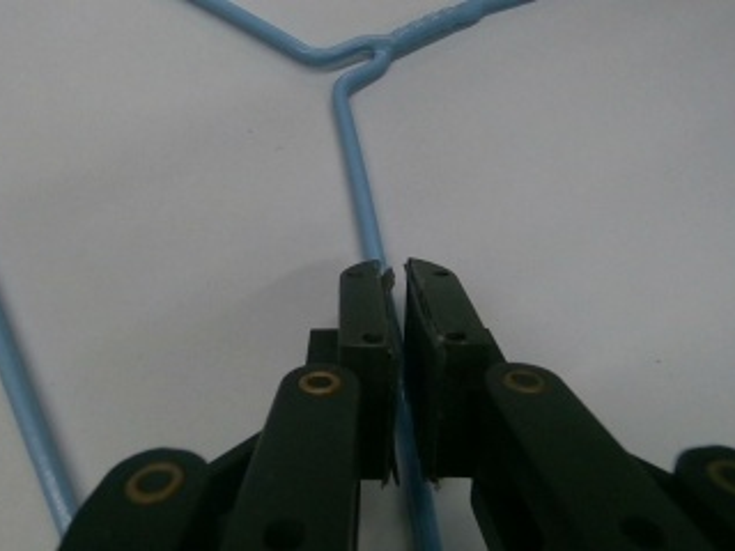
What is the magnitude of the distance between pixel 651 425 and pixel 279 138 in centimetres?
10.8

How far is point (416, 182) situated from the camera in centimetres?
12.5

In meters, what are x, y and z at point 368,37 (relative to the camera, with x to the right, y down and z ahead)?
(0.000, -0.066, 0.139)

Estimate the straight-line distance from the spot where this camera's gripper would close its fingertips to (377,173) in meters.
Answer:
0.035

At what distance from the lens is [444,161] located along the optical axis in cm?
12.8

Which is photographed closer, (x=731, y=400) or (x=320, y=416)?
(x=320, y=416)

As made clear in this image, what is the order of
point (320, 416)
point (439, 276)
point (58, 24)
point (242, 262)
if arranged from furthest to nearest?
point (58, 24)
point (242, 262)
point (439, 276)
point (320, 416)

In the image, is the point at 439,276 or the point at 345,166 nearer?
the point at 439,276

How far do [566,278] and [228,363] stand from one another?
0.079 m

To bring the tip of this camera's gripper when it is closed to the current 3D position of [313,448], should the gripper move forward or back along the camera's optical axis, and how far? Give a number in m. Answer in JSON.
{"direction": "back", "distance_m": 0.056}

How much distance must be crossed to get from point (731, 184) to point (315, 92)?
0.110 metres

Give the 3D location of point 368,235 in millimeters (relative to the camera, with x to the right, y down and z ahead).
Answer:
(0, -9, 118)

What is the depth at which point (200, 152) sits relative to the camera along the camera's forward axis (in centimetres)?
12.4

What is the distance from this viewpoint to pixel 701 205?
0.421 ft

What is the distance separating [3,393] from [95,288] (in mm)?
28

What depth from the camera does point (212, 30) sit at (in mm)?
139

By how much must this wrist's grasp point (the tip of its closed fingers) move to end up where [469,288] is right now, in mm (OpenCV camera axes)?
(19, -5, 2)

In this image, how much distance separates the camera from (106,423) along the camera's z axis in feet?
0.323

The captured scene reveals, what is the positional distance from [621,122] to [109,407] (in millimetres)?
144

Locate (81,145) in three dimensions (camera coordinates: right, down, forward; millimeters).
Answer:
(-72, -33, 122)

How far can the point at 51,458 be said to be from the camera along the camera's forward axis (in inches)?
3.76

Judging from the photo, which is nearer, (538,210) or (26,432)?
(26,432)

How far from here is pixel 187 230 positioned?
116 millimetres

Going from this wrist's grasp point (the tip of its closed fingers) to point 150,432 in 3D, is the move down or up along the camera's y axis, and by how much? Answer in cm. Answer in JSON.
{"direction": "down", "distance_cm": 2.4}

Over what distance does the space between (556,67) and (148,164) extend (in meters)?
0.114

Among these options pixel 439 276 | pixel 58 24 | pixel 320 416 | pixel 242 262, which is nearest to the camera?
pixel 320 416

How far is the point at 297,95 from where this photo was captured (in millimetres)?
133
